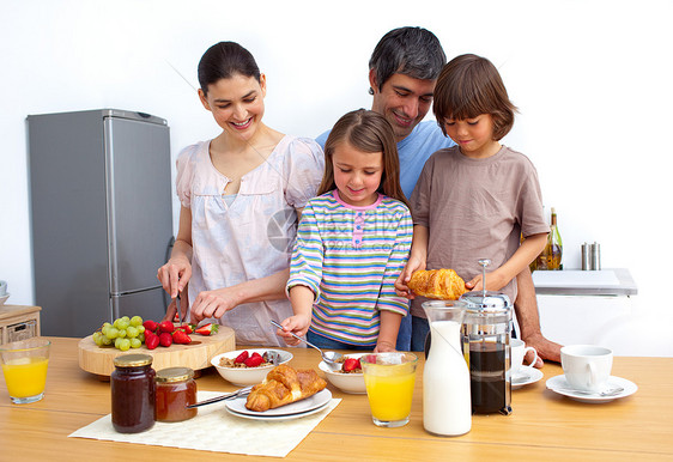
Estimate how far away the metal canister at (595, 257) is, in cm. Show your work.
Endpoints: (595, 241), (596, 270)
Actual size ≈ 14.3 cm
Size in the image = √((596 − 595)² + (270 − 241)²) = 29 px
Focal length ≈ 610 px
Depth = focal length × actual size / size in the image = 610 × 14.3 / 29 = 300.8 cm
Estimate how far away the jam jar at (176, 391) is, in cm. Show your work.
Endpoints: (176, 367), (176, 422)
Actual size ≈ 9.4 cm
Size in the image = 422 − 367 = 55 px
Depth = focal length × actual size / size in the image = 610 × 9.4 / 55 = 104.3 cm
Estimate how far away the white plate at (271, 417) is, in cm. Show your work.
Endpoints: (226, 412), (325, 408)
Actual size ≈ 16.4 cm
Size in the image = √((325 − 226)² + (412 − 408)²) = 99 px
Depth = focal length × actual size / size in the image = 610 × 16.4 / 99 = 101.1 cm
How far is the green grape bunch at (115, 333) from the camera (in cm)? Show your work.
Endpoints: (93, 340), (145, 328)
Actual size ≈ 11.4 cm
Size in the image = √((145 − 93)² + (340 − 328)²) = 53 px
Depth = focal length × actual size / size in the image = 610 × 11.4 / 53 = 131.2 cm
